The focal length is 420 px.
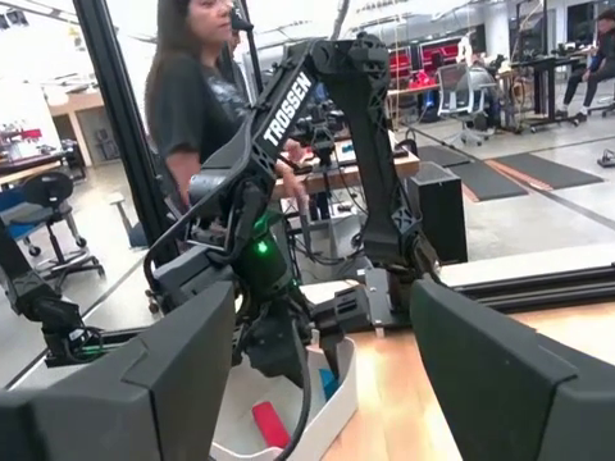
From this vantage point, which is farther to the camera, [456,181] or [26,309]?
[456,181]

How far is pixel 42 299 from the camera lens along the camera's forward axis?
66.1 cm

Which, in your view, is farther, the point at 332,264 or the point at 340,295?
the point at 332,264

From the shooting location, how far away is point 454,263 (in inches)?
96.04

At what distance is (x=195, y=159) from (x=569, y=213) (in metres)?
2.932

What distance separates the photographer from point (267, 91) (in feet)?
1.431

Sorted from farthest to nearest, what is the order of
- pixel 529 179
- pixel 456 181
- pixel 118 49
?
pixel 529 179 > pixel 456 181 > pixel 118 49

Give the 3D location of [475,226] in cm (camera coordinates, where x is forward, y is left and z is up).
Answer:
(307.0, -123.8, 3.4)

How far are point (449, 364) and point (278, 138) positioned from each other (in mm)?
361

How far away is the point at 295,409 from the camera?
0.507 metres

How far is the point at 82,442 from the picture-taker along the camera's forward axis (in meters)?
0.037

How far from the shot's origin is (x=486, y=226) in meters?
3.038

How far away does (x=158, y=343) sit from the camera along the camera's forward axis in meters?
0.067

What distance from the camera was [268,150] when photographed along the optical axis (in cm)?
40.9

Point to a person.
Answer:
(197, 103)

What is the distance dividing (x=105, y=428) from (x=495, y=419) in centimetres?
6.3

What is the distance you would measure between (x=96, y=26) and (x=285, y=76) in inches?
11.30

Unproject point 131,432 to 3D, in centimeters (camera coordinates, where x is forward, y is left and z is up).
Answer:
(4.6, 2.0, -2.3)
